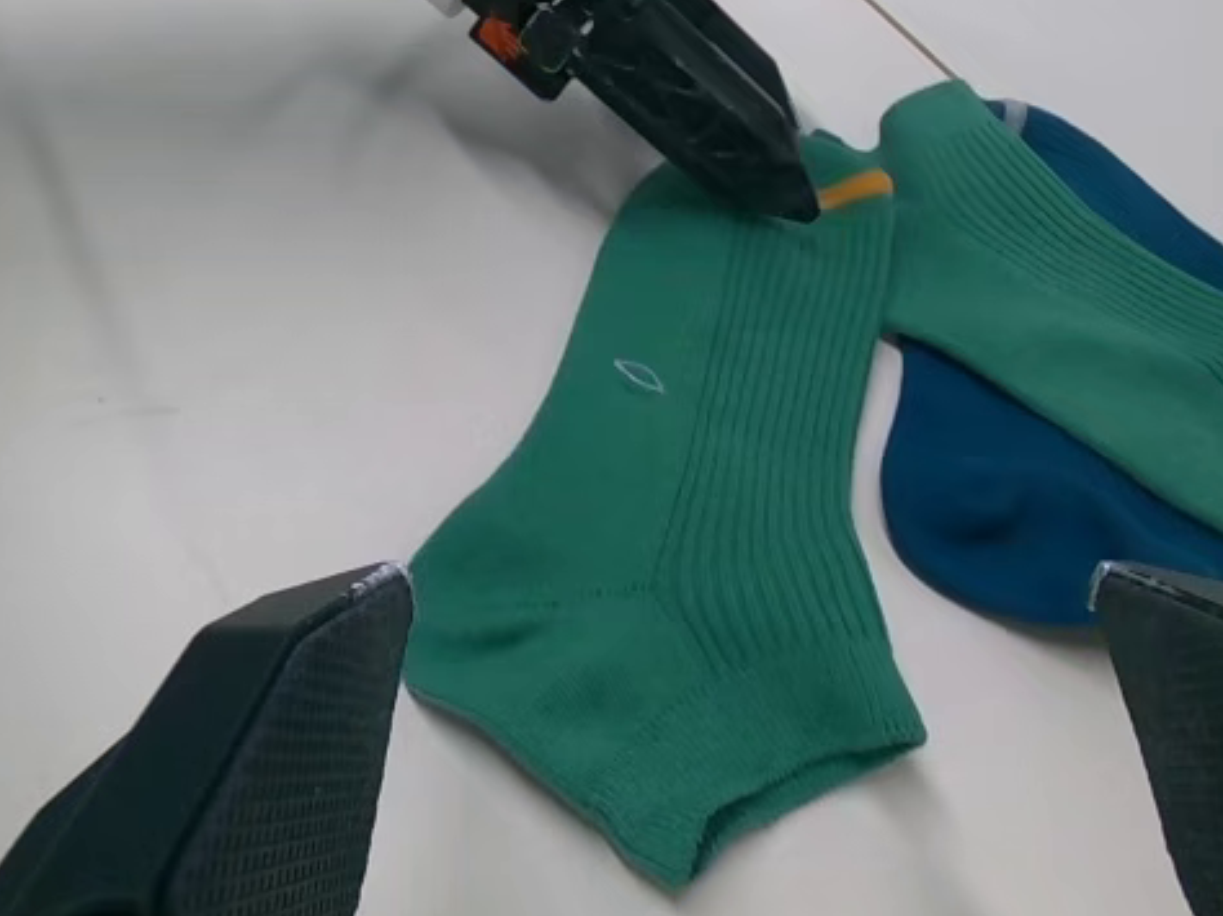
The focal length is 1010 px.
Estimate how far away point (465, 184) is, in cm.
29.3
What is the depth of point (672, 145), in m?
0.281
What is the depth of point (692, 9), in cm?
28.2
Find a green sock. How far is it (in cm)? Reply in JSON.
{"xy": [651, 615], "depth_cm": 20.8}
